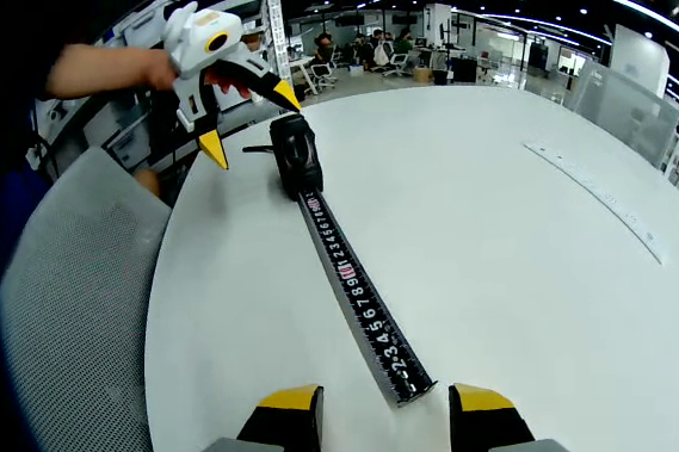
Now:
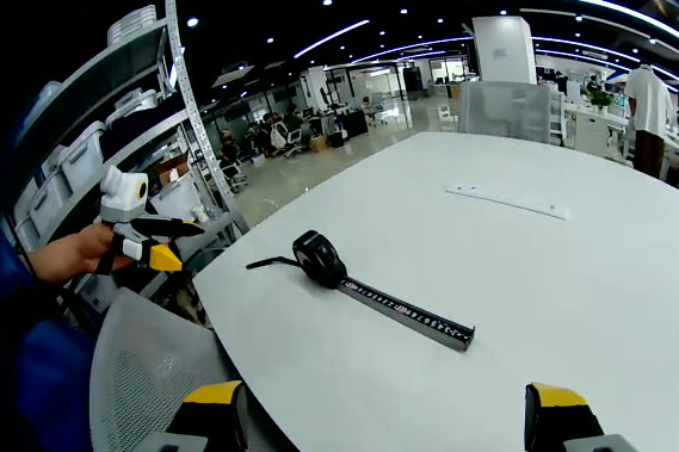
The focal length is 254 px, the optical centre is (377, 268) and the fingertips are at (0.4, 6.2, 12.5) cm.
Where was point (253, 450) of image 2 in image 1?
[122, 347]
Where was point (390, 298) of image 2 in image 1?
[345, 246]
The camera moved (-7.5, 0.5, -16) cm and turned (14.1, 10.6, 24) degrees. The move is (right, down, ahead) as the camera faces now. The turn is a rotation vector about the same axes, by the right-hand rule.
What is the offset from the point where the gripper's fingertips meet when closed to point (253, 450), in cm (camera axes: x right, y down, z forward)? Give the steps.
In image 1: (122, 347)
Lens distortion: too large to triangulate
Estimated depth: about 21.7 cm
Right of the camera: about -14.8 cm
Down from the camera: about 21.6 cm
Offset = (right, down, depth) - fingertips = (-14.8, 21.6, 21.7) - (0.4, 6.2, 12.5) = (-15.2, 15.4, 9.2) cm
Would closing now pinch that exact spot? no
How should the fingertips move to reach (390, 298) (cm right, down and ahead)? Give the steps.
In image 1: (345, 246)
Lens distortion: small
Corrected for the turn = (345, 246) rotated by (-14.1, -10.6, -24) degrees = (303, 334)
Shift in x = 303 - 390 = -87 px
Pixels from centre = 303 - 377 = -74 px
Depth = (focal length * move right - pixels from centre * move ahead) / shift = (254 * (-7.5) - (-74) * (-16)) / (-87) = (-1905 - 1184) / (-87) = -3089 / (-87) = 35.5 cm
Right of the camera = (x - centre x) * depth / focal length = (390 - 377) * 35.5 / 254 = 1.8 cm
Down from the camera = (y - centre y) * depth / focal length = (298 - 268) * 35.5 / 254 = 4.2 cm
Offset = (right, down, depth) - fingertips = (1.8, 4.2, 35.5) - (0.4, 6.2, 12.5) = (1.4, -2.0, 23.0) cm
Would closing now pinch that exact spot? no
